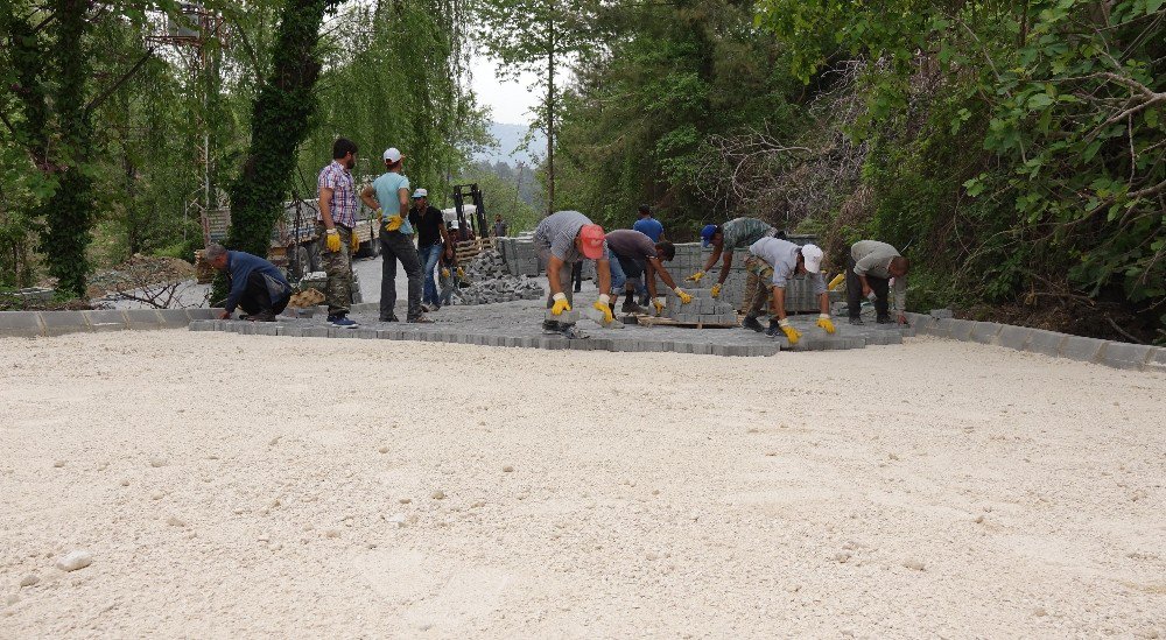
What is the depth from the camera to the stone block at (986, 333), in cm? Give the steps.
Edge pixels: (970, 334), (997, 341)
Real size across the line of sight ≈ 30.5 cm
Size in pixels = √((997 − 970)² + (341 − 334)²) = 28 px
Focal length ≈ 920 px
Distance = focal length × real size / size in pixels = 920 × 30.5 / 28 = 1002.1 cm
